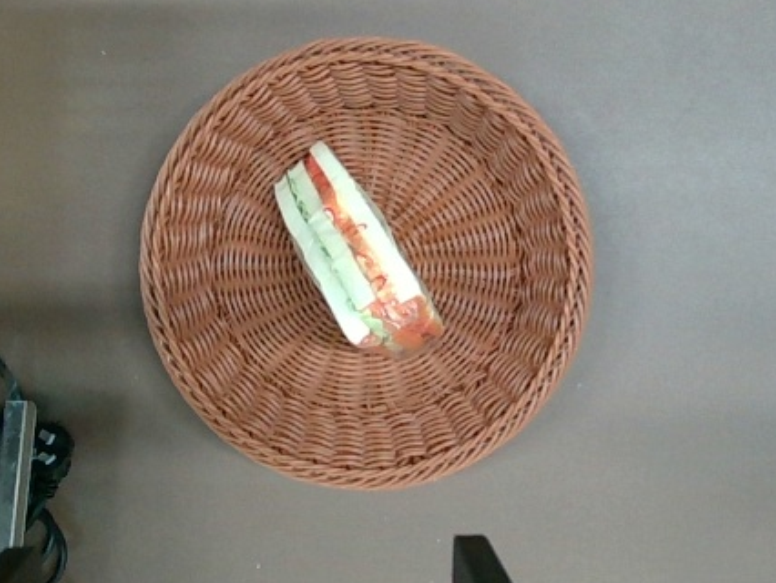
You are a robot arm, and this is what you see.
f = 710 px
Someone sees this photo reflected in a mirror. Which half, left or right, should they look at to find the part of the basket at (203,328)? Right.
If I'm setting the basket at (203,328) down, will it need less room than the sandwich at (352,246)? No.
